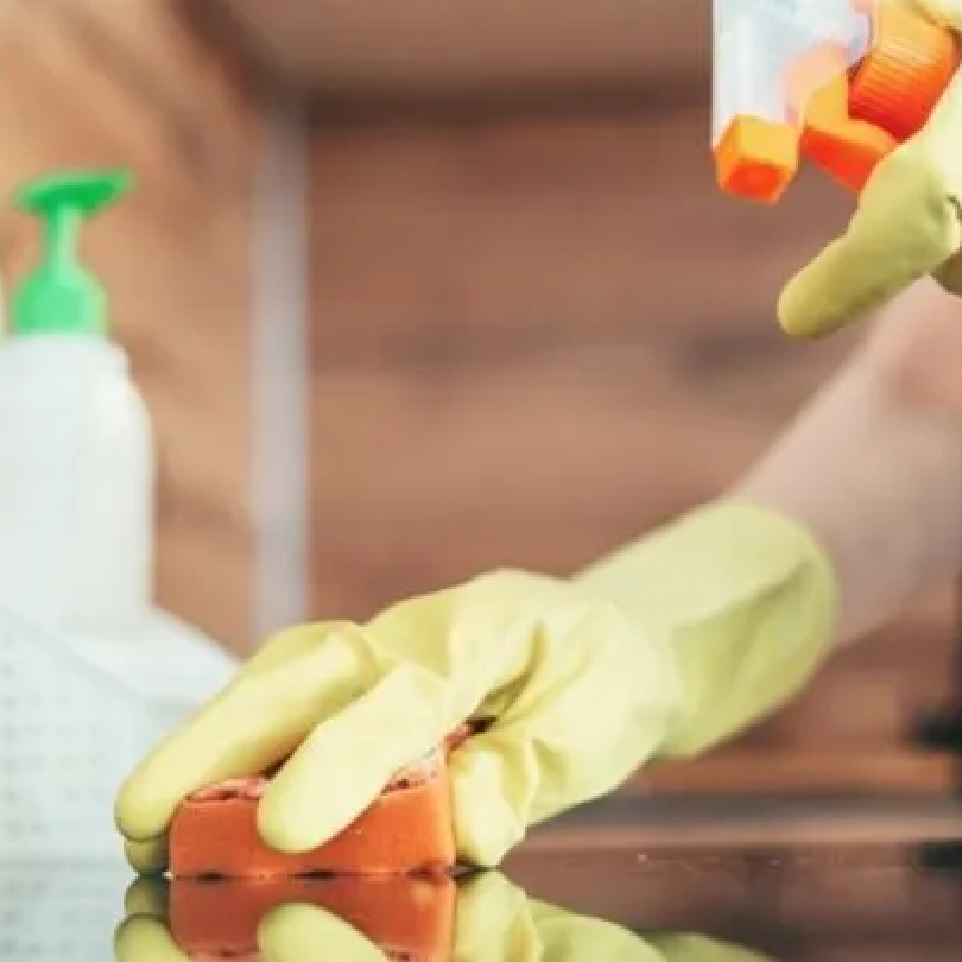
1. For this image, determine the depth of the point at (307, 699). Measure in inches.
40.7 inches
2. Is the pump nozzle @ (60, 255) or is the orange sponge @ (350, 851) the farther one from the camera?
the pump nozzle
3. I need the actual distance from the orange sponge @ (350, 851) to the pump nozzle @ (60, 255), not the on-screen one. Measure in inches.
15.4 inches
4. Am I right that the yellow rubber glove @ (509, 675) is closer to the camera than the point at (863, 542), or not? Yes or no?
yes
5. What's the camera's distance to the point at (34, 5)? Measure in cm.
172.7 centimeters
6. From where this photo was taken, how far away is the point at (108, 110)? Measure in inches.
72.5 inches
